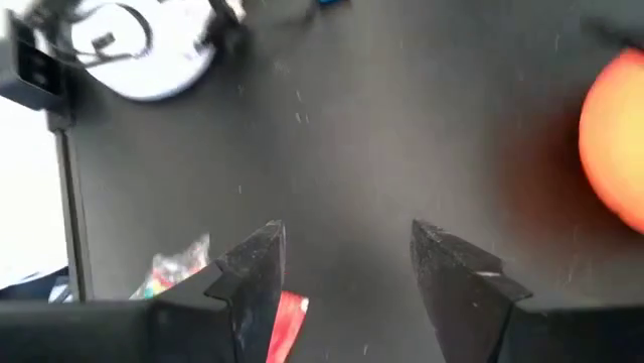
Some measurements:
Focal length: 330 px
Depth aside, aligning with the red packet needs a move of 31 millimeters to the left and 119 millimeters down.
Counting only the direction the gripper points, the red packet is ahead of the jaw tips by 103 millimeters.
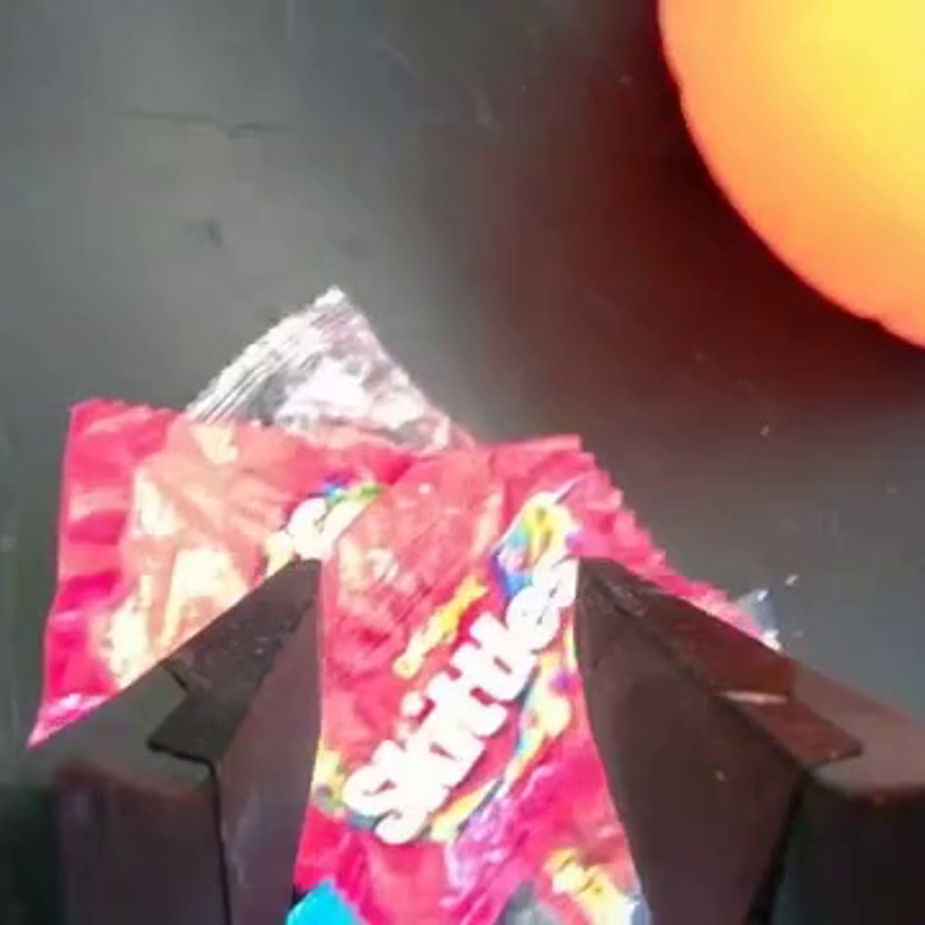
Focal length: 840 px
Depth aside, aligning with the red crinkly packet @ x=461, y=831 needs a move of 4 millimeters to the right and 51 millimeters down.
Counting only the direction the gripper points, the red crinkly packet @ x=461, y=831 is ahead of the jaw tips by 11 millimeters.
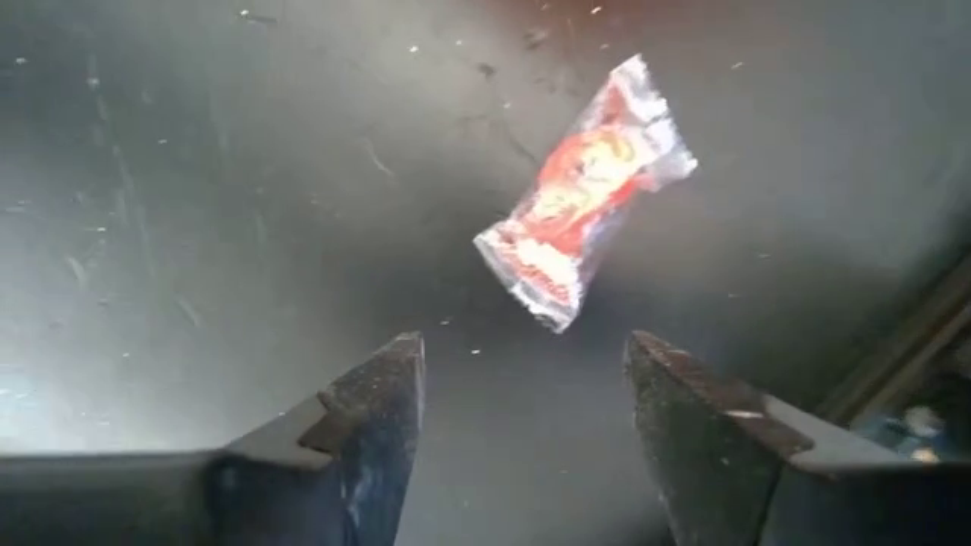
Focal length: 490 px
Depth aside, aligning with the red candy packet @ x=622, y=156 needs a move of 29 millimeters to the right and 36 millimeters up.
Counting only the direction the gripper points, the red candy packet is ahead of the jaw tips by 47 millimeters.
